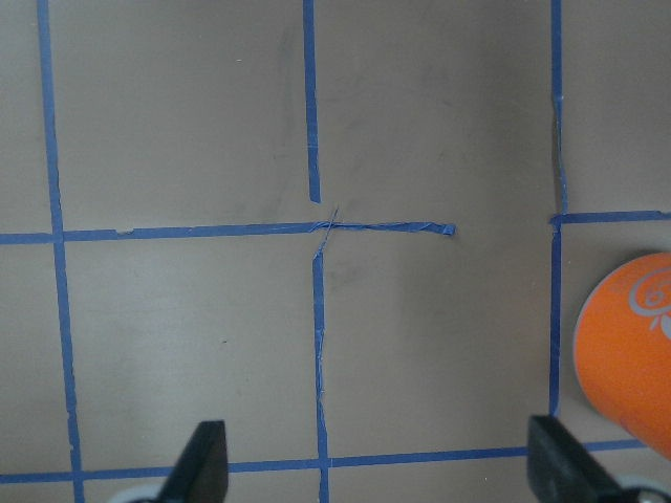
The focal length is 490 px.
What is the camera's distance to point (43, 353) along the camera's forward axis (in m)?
0.466

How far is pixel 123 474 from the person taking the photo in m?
0.479

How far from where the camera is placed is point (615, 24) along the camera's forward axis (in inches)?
18.17

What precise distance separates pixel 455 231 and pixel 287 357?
8.08 inches

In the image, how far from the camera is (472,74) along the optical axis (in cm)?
46.0

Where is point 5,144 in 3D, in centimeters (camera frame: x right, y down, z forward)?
(-30.6, -10.1, 44.8)

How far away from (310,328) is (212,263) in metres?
0.114

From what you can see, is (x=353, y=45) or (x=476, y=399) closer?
(x=353, y=45)

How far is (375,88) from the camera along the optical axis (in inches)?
18.01

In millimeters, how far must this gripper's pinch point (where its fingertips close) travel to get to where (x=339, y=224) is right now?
319

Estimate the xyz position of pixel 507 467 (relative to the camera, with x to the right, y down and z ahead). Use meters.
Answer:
(0.175, 0.219, 0.496)

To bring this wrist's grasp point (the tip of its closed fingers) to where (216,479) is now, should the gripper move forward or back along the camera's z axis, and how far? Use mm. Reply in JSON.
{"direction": "back", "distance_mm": 26}

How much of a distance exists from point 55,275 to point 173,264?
4.40 inches

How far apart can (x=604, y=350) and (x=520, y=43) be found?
0.958ft

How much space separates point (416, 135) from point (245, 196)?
172mm

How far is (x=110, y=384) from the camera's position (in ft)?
1.546

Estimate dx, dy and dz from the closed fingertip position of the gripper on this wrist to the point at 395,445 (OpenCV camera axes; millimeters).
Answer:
(47, 136, 329)

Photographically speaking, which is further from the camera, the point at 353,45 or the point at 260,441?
the point at 260,441

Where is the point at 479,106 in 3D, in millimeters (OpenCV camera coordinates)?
(136, -140, 463)

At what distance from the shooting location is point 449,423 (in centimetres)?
49.0

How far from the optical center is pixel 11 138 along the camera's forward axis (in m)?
0.448

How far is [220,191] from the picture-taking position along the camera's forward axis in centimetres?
46.0

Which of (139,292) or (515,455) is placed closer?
(139,292)

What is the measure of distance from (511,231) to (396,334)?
0.151 m

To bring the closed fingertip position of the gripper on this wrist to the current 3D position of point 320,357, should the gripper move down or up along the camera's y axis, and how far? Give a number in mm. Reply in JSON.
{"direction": "down", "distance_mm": 45}
